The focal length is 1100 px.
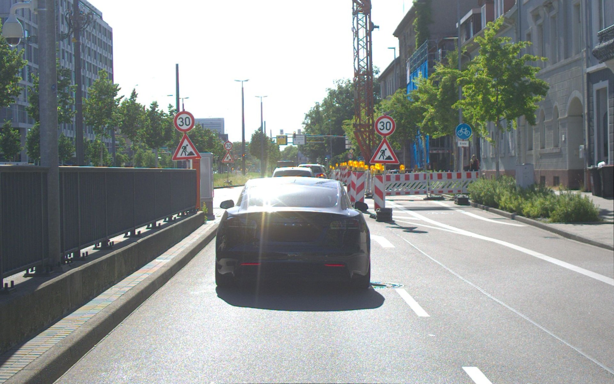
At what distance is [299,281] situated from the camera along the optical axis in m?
13.3

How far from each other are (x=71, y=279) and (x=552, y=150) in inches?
1609

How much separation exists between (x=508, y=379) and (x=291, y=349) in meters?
1.99

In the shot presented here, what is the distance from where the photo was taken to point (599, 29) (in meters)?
40.6

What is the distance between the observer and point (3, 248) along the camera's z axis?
336 inches

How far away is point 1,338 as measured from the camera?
771cm

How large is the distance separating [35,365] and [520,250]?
49.8 ft

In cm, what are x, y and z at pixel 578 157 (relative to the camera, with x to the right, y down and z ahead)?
(1108, -124, 4430)

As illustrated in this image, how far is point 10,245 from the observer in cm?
868

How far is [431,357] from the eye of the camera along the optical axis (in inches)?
361

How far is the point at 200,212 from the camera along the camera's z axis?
82.6 ft

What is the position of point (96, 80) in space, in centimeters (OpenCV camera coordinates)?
(-923, -473, 4840)

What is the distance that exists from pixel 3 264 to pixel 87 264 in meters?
3.08

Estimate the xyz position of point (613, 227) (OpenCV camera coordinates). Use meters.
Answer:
(7.58, 0.96, 26.91)

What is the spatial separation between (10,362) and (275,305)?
5204 millimetres

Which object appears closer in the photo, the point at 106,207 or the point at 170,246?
the point at 106,207

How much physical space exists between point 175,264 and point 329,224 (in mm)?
3802

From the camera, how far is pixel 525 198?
1348 inches

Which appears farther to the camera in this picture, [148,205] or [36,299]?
[148,205]

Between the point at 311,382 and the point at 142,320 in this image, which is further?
the point at 142,320

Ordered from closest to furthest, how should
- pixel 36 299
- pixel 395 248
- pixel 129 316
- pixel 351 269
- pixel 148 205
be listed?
pixel 36 299
pixel 129 316
pixel 351 269
pixel 148 205
pixel 395 248

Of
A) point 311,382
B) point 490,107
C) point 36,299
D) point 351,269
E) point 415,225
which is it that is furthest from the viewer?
point 490,107

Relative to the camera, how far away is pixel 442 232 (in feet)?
87.7
